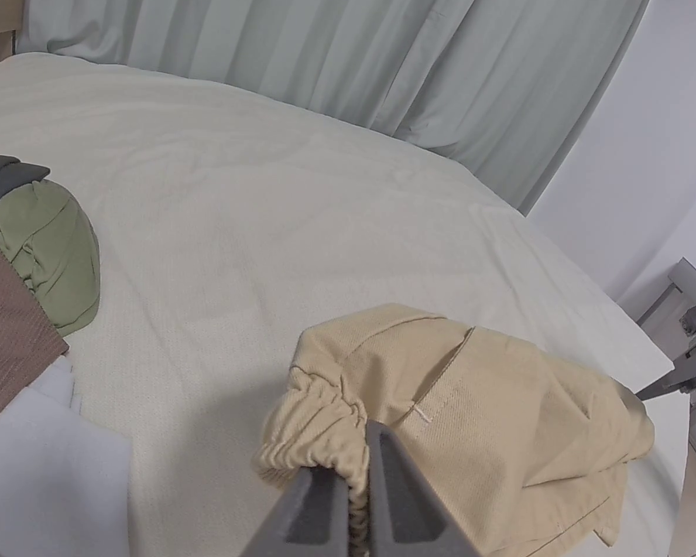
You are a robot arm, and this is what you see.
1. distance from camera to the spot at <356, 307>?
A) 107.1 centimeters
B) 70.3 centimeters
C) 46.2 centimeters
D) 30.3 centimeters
D
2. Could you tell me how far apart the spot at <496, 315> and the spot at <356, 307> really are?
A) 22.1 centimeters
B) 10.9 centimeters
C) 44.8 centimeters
A
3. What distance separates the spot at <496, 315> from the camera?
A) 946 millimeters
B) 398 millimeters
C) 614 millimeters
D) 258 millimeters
B
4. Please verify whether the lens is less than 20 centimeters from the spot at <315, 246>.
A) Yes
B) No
B
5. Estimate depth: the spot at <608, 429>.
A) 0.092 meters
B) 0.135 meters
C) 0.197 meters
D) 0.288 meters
C
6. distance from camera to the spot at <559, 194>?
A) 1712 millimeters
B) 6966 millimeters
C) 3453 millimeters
A
